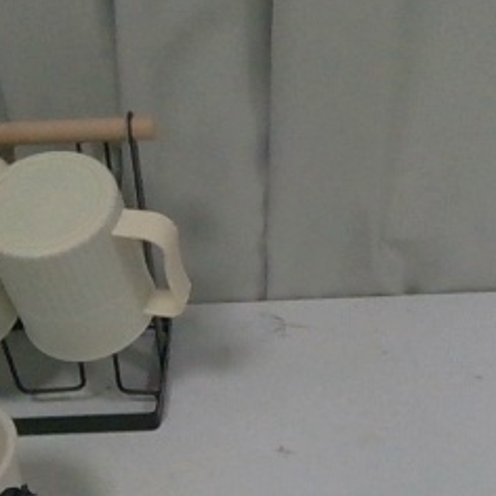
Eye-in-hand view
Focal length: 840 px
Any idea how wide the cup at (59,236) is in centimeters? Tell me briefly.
It measures about 8.9cm.
